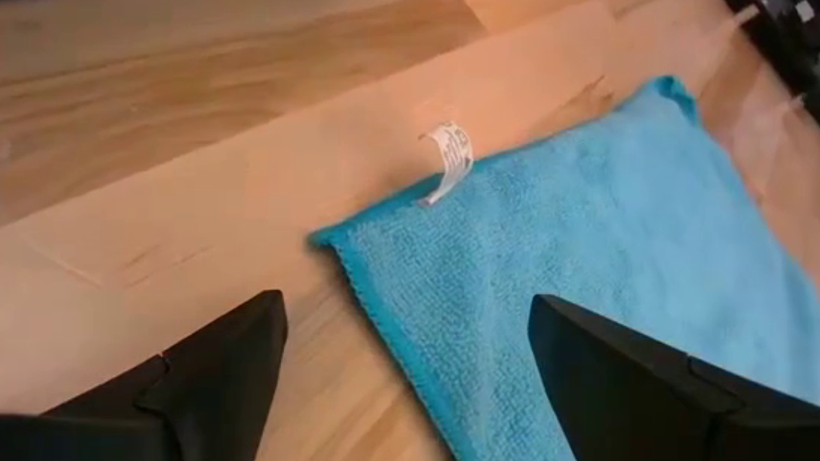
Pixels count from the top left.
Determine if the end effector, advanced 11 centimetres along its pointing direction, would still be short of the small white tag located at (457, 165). nope
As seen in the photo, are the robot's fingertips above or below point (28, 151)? below
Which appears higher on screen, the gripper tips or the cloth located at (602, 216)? the cloth located at (602, 216)
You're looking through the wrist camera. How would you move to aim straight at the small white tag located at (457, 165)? 1.7 centimetres to the right and 2.3 centimetres up
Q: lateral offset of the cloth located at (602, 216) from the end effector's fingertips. 8.4 centimetres to the right
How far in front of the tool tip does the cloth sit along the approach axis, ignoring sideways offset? 8.8 centimetres
